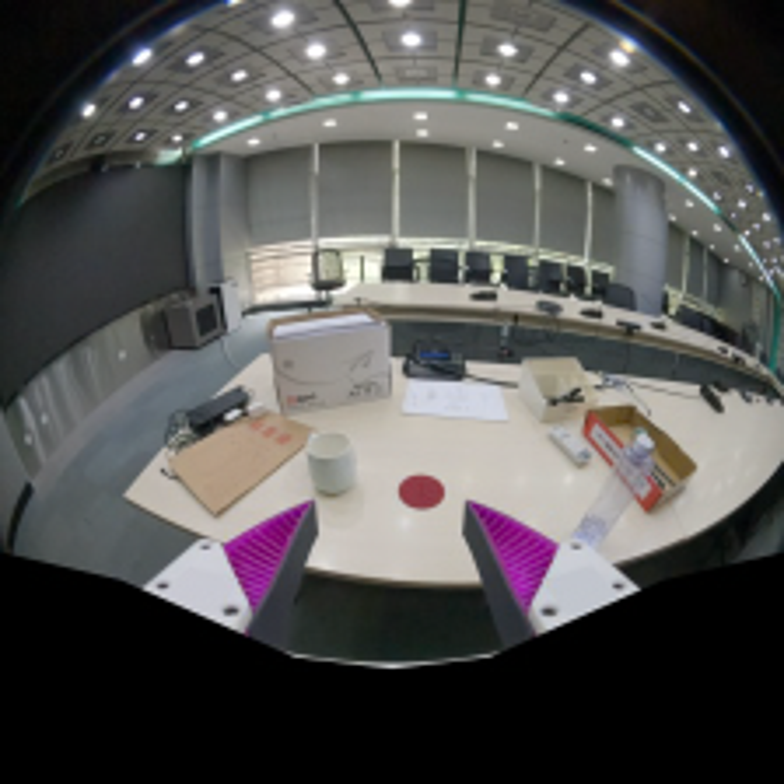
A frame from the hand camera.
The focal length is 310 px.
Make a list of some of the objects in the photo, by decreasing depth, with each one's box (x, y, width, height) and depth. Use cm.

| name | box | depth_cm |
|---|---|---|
| black office chair | [567, 266, 21, 32] | 507.5 |
| black office chair | [592, 270, 17, 28] | 505.2 |
| black office chair | [462, 252, 32, 32] | 491.4 |
| black office chair | [539, 259, 25, 35] | 483.7 |
| black office chair | [312, 248, 34, 50] | 482.5 |
| black office chair | [427, 248, 31, 36] | 472.9 |
| black office chair | [500, 256, 32, 34] | 470.1 |
| black office chair | [382, 248, 38, 36] | 449.8 |
| black office chair | [602, 284, 35, 28] | 280.4 |
| white paper sheet | [402, 378, 106, 42] | 87.7 |
| beige open box | [518, 357, 77, 67] | 85.6 |
| white cardboard box | [270, 308, 122, 105] | 77.2 |
| white remote control | [550, 427, 42, 39] | 62.9 |
| brown envelope | [172, 413, 140, 101] | 61.2 |
| white mug | [308, 434, 49, 60] | 59.9 |
| red round coaster | [399, 476, 45, 35] | 57.6 |
| clear plastic bottle | [570, 430, 84, 120] | 31.9 |

